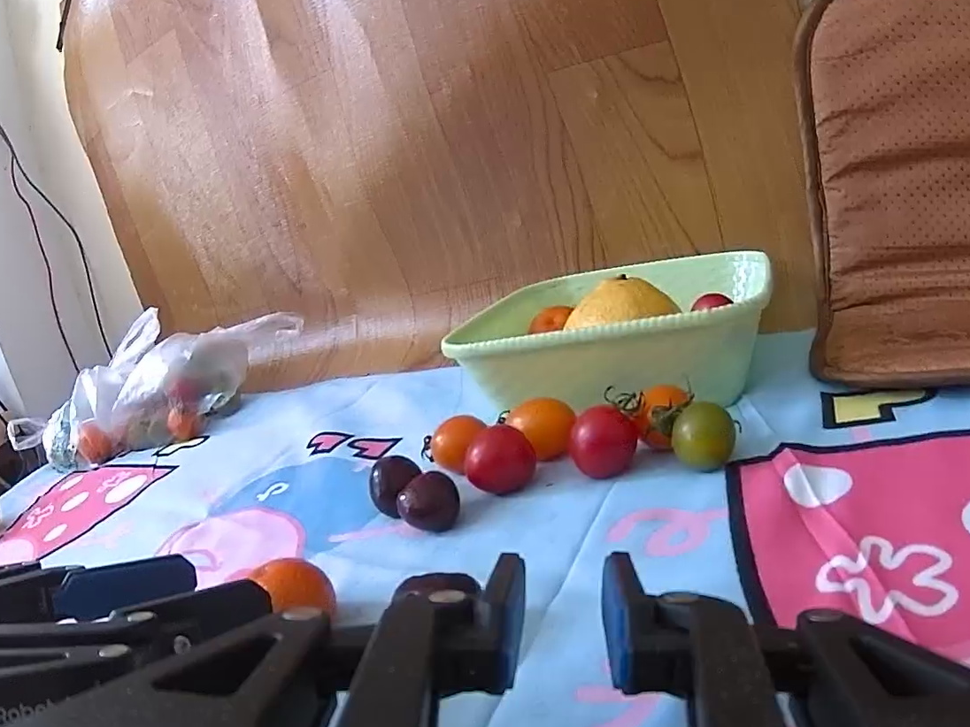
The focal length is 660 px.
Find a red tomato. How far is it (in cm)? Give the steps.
Location: (499, 462)
Edge pixels: (475, 436), (524, 486)
Span in pixels = sqrt((524 - 475)**2 + (486 - 436)**2) = 70 px
Real span ~ 3.0 cm
Depth = focal length * real span / span in pixels = 660 * 3.0 / 70 = 28.3 cm
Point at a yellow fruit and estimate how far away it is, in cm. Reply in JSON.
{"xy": [622, 298], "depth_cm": 31.6}
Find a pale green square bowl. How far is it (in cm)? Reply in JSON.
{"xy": [701, 350], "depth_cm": 29.3}
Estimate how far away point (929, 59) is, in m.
0.311
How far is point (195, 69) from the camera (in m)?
0.501
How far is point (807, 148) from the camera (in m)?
0.379
